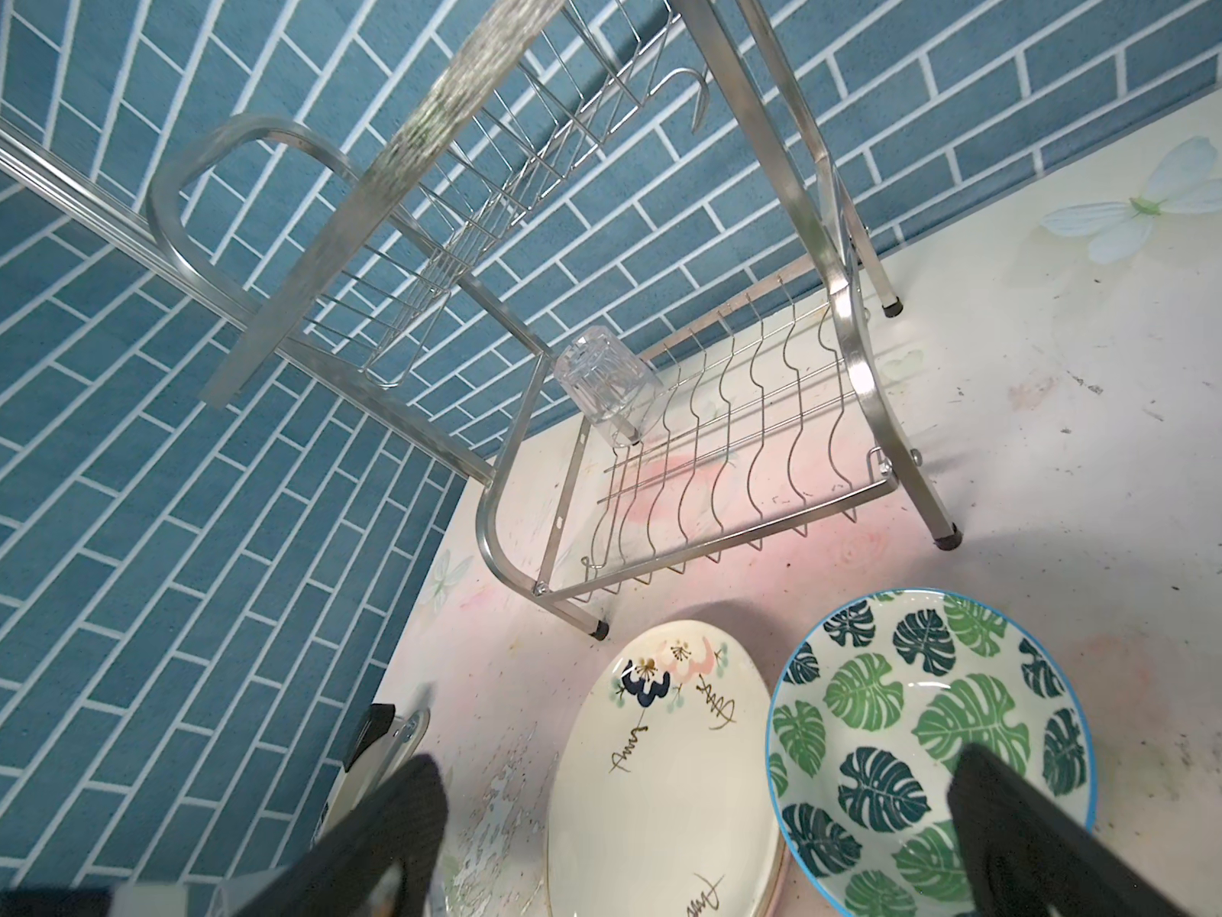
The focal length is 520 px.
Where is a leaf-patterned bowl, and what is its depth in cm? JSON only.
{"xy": [913, 676], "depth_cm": 25.6}
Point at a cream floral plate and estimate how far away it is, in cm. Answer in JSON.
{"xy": [664, 829], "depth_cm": 32.4}
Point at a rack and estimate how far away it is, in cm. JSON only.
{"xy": [776, 450], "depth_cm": 47.6}
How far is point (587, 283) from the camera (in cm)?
64.1
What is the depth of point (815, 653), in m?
0.254
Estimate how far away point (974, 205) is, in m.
0.508
